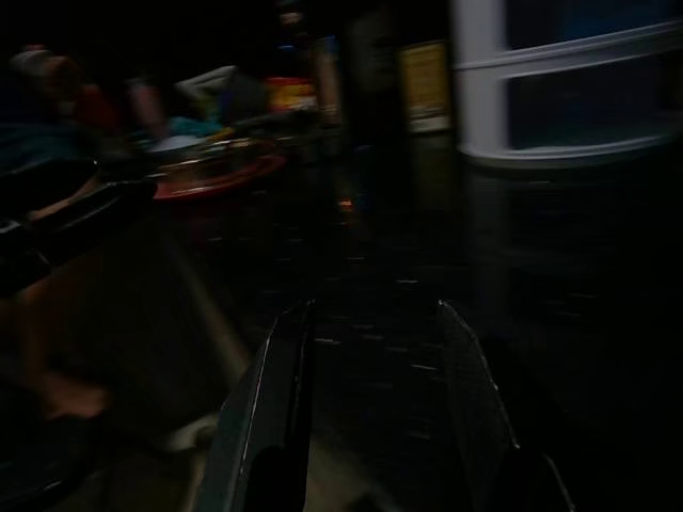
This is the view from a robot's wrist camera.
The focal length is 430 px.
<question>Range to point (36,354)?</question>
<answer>36.0 inches.</answer>
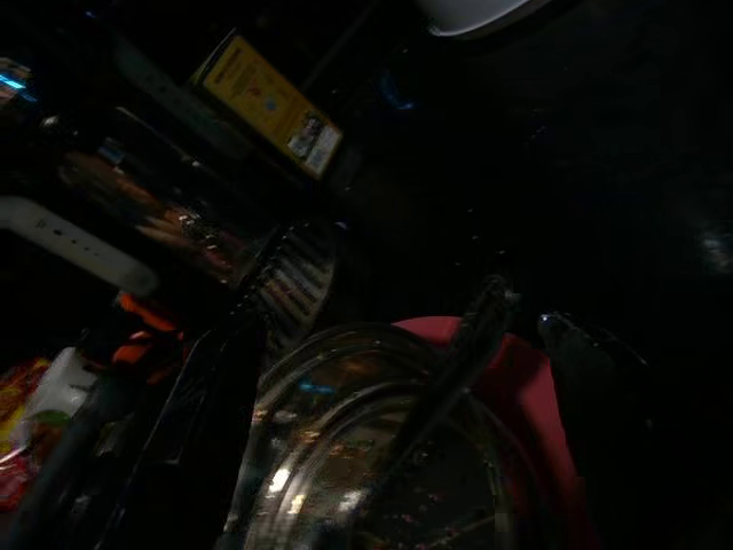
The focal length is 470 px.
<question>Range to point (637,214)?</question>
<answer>7.8 inches.</answer>
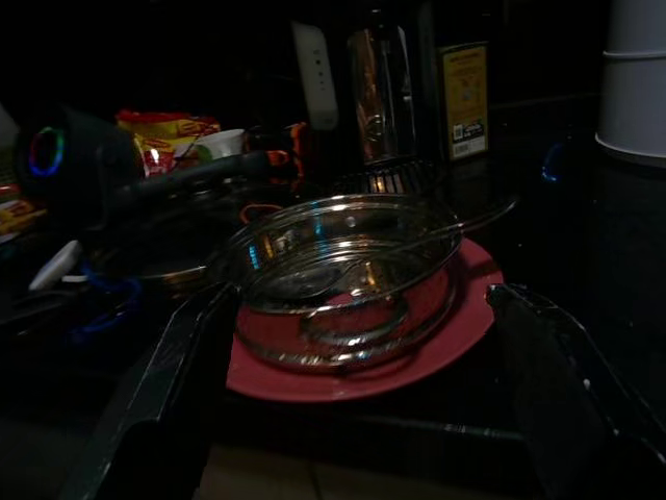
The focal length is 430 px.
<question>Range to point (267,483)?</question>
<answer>12.6 inches.</answer>
